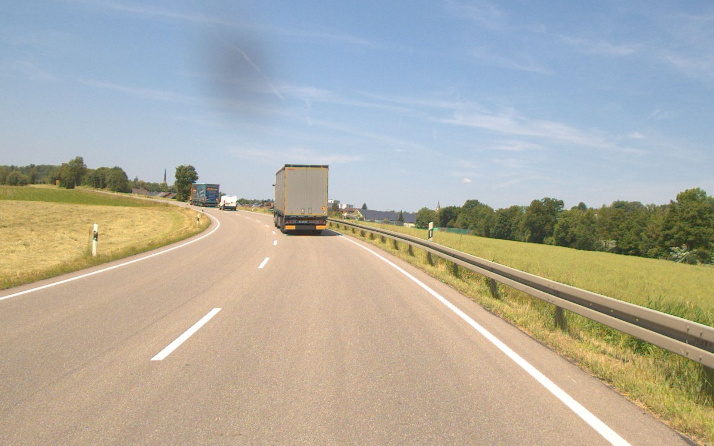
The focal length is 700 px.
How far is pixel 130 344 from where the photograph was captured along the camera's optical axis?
809cm

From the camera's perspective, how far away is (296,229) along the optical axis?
4015 cm

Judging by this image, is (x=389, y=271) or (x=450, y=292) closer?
(x=450, y=292)

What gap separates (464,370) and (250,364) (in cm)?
214

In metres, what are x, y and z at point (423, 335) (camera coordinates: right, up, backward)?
(0.84, -1.35, -8.82)

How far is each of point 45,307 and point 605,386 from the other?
8.67 metres

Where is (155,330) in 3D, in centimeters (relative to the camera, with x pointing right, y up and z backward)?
(-261, -133, -915)

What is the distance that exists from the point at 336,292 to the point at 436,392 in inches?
293

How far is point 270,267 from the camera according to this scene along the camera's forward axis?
18.8 metres

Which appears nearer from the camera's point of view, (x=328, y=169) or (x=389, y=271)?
(x=389, y=271)

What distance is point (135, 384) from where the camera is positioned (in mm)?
6227

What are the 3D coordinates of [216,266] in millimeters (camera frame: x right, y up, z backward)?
(-3834, -1140, -19192)

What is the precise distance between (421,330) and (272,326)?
1998 mm

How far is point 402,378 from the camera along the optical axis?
662 cm

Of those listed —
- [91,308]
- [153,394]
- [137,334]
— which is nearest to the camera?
[153,394]

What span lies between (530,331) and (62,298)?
798 centimetres

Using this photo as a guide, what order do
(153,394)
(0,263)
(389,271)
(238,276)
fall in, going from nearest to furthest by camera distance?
1. (153,394)
2. (238,276)
3. (389,271)
4. (0,263)

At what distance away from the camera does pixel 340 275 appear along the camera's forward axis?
56.0 ft

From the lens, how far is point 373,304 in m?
11.9

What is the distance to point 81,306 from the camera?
11.4m

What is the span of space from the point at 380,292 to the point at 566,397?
25.6ft

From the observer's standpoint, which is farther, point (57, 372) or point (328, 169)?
point (328, 169)

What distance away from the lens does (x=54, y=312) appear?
10626mm
